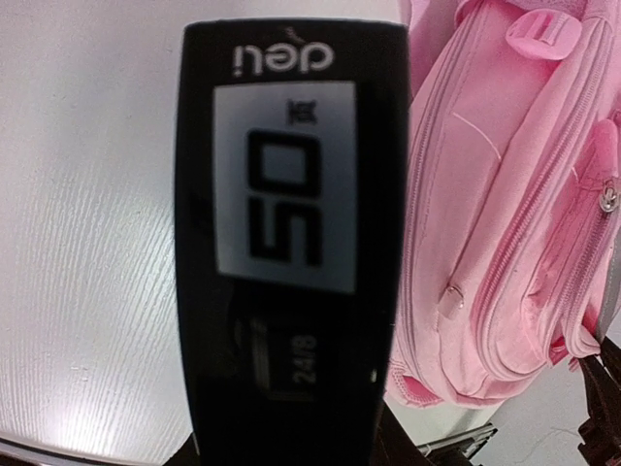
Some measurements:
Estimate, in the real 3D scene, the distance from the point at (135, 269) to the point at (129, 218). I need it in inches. That's roughly 1.3 inches.
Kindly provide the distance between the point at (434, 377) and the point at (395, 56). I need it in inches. They're about 7.3 inches apart.
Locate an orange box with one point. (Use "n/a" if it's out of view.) n/a
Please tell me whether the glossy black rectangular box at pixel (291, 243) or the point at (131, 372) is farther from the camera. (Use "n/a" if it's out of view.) the point at (131, 372)
